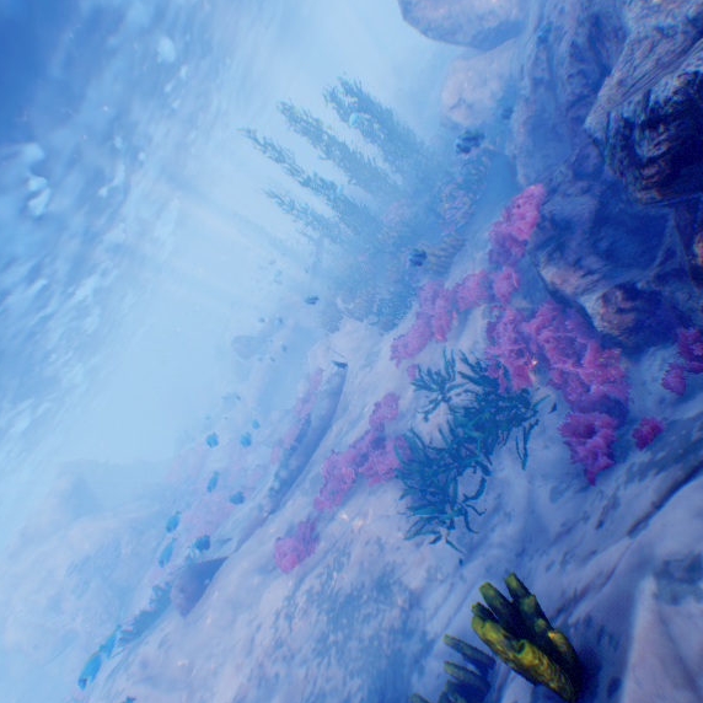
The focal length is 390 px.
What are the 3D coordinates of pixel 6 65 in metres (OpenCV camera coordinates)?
(-8.09, -6.70, 9.17)

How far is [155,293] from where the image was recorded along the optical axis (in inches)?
1933

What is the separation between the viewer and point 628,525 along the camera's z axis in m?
3.66

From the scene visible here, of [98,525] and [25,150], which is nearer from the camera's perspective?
[25,150]

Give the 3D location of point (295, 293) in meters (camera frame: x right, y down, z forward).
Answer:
(-4.10, -4.26, 28.72)

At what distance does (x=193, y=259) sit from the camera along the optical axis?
67.1 m

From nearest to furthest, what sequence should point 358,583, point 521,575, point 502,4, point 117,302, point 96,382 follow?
point 521,575 → point 358,583 → point 502,4 → point 117,302 → point 96,382

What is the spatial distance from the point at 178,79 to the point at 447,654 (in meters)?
23.9

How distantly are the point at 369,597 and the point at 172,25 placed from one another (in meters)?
20.6

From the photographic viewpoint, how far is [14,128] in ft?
34.6

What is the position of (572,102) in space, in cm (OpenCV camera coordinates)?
(420, -474, 752)

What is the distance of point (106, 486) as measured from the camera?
3402 centimetres

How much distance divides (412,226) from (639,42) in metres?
10.9

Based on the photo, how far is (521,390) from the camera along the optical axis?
25.7 feet

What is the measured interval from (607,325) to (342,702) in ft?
26.7

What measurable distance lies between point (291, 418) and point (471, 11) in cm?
1729

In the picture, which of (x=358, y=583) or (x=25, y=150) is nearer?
(x=358, y=583)

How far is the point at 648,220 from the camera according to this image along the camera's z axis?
6.16m

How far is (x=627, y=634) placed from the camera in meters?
2.48

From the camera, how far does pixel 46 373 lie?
2562 centimetres

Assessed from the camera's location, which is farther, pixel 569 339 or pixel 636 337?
pixel 569 339

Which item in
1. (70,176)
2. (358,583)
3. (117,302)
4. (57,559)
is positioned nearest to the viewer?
(358,583)

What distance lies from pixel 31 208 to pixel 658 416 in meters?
18.1
